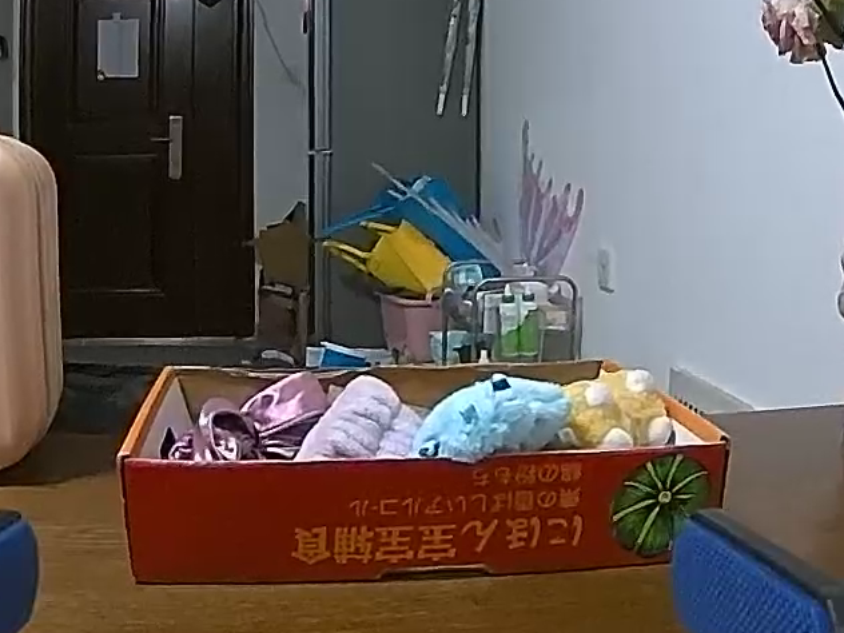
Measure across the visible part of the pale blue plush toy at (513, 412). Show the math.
Real size ≈ 8.4 cm
Endpoints: (417, 432), (568, 402)
Size in pixels = √((568 - 417)² + (432 - 402)²) = 154 px
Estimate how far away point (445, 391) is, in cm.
72.9
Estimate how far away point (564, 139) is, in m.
2.403
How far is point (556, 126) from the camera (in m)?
2.470
